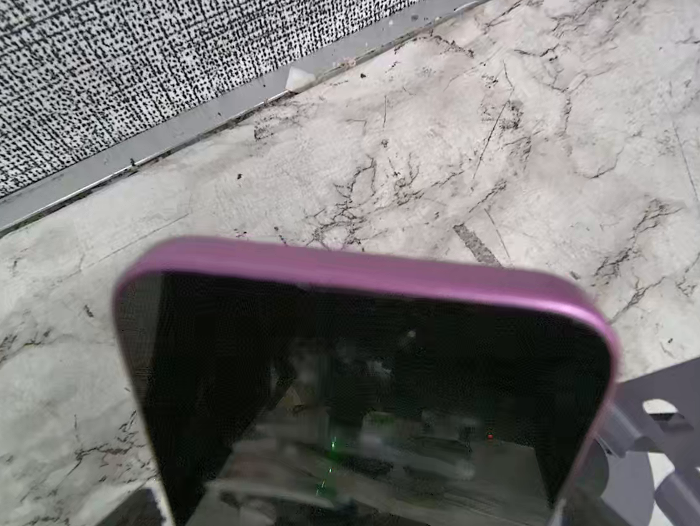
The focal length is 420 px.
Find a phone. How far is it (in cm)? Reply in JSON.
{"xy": [373, 402], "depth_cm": 6.2}
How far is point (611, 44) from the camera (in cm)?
29.0
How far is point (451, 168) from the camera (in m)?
0.26
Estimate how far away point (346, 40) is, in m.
0.31
